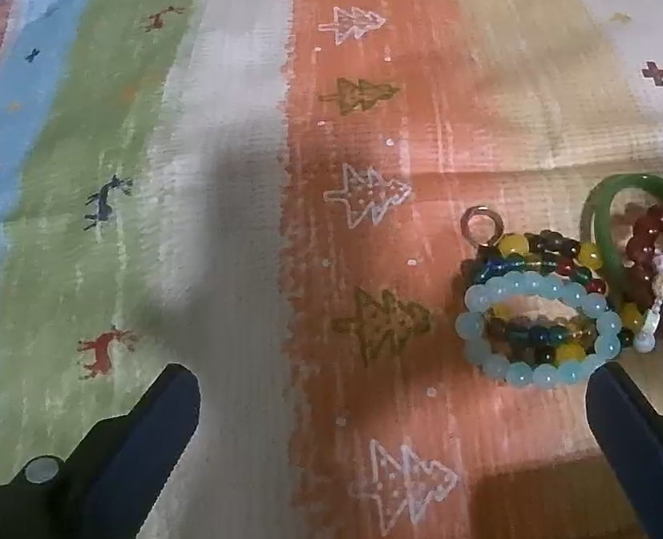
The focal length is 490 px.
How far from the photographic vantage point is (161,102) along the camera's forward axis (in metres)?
0.28

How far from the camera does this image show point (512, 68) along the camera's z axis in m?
0.26

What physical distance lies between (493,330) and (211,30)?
260mm

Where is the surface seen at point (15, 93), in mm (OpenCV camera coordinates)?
(-258, -132, 317)

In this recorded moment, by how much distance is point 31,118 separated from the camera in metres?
0.30

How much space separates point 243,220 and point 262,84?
9.1 cm

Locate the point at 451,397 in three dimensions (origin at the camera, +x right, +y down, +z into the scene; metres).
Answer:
(0.049, 0.054, 0.196)

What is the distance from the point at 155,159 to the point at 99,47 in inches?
5.61

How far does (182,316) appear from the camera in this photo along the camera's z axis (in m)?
0.23

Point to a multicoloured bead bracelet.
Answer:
(534, 268)

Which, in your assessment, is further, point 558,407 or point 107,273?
point 107,273

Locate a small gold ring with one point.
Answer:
(483, 224)

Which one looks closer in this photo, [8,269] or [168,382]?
[168,382]

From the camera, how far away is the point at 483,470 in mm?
182

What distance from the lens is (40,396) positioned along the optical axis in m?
0.22

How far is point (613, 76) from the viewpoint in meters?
0.25

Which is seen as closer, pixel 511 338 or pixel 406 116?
pixel 511 338

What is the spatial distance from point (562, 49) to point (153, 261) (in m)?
0.27

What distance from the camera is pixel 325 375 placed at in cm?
20.4
